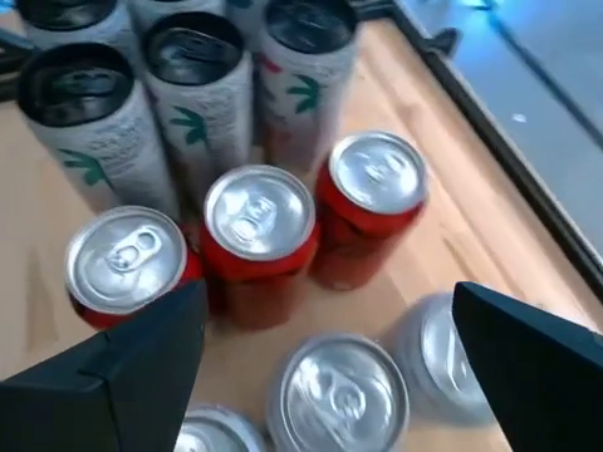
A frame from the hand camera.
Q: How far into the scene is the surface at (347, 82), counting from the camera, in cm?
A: 25.4 cm
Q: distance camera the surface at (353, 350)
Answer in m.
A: 0.181 m
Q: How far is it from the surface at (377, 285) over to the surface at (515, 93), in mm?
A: 1944 mm
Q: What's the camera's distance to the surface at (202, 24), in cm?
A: 21.8 cm
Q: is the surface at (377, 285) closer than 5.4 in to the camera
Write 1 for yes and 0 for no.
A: 0
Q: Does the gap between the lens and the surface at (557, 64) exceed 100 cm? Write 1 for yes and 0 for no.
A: 1
